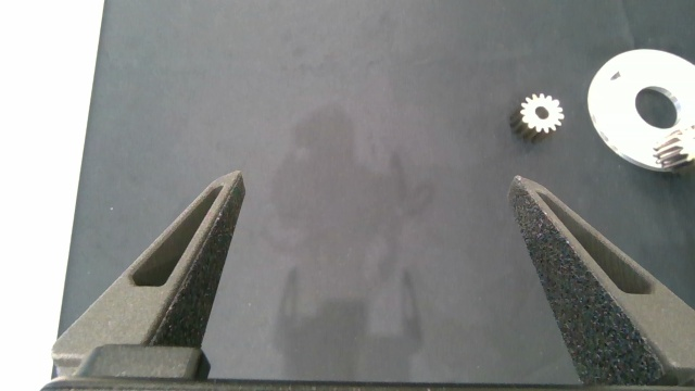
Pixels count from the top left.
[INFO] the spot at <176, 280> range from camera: 3 in
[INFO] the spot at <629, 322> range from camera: 3 in
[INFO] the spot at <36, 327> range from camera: 12 in
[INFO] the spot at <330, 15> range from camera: 15 in
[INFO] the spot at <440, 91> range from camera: 15 in
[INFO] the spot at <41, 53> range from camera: 15 in
